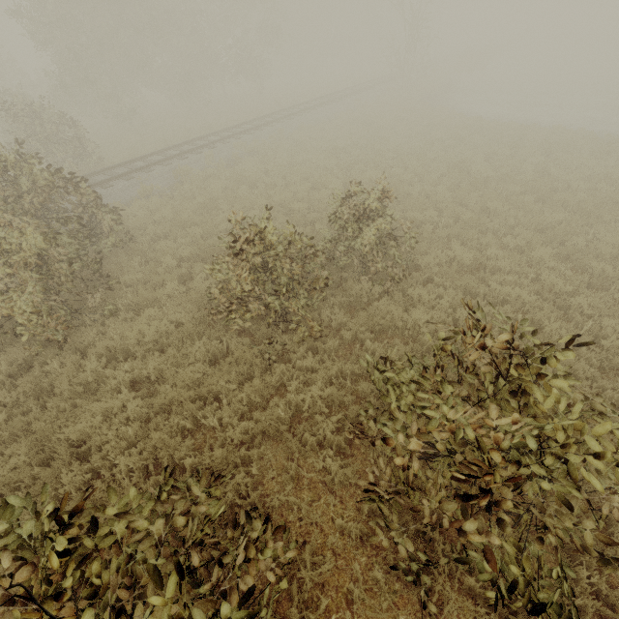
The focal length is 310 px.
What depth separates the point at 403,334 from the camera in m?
6.40

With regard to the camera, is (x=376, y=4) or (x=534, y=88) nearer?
(x=534, y=88)

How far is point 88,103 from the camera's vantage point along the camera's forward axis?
2253cm

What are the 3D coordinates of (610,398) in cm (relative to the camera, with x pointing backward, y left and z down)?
(-523, -509, 151)

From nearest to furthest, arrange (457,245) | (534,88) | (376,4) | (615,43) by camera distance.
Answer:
1. (457,245)
2. (534,88)
3. (376,4)
4. (615,43)

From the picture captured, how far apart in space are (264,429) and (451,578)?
10.2 feet

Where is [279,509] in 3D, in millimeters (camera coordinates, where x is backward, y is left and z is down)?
(-4504, 443, 2906)

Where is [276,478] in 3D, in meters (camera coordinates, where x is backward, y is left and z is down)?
(-4.82, 0.52, 2.63)

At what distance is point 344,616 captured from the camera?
364 centimetres

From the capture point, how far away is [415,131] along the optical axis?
18.0 metres

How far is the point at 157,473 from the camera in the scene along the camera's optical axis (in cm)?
499

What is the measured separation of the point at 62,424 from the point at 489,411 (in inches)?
249

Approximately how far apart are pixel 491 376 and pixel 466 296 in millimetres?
4498

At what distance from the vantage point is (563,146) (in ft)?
45.2

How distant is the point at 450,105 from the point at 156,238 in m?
24.9

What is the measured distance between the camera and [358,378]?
19.9 ft

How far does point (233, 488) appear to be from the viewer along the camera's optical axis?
456cm

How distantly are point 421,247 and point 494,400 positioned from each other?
641 cm

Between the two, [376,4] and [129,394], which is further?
[376,4]

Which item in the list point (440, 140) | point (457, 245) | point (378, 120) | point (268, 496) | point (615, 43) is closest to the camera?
point (268, 496)

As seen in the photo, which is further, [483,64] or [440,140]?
[483,64]

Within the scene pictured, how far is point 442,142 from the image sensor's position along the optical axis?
656 inches
